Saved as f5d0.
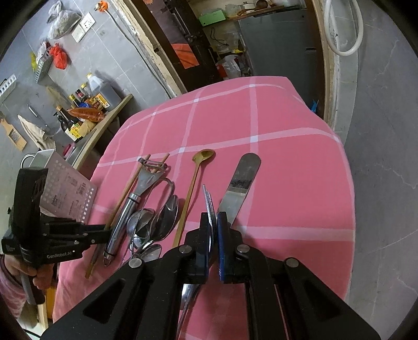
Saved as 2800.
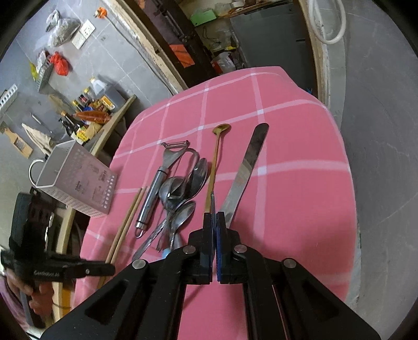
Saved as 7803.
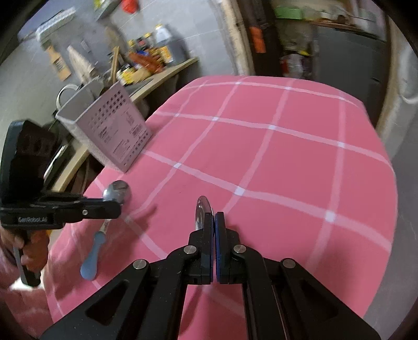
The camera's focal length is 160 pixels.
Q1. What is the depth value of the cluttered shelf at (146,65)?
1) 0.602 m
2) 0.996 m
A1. 1

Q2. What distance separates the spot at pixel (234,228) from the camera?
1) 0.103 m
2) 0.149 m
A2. 2

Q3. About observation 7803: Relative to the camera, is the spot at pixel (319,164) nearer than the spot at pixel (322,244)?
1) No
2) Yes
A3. 1

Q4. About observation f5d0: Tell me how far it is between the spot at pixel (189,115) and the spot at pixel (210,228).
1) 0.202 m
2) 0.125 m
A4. 1

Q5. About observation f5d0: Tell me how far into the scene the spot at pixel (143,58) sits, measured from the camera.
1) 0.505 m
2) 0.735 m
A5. 1

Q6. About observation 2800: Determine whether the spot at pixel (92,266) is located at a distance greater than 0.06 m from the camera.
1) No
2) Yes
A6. 2

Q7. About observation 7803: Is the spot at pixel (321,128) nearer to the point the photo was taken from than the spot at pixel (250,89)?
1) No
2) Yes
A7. 2

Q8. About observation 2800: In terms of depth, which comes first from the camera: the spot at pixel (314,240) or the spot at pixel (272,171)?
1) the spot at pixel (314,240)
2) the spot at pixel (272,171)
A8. 1

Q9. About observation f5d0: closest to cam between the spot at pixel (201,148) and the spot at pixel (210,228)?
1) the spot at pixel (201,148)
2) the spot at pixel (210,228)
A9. 2

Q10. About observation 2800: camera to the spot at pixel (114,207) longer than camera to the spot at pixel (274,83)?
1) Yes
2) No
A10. 1

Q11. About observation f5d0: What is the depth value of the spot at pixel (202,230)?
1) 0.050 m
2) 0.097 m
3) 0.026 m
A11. 2

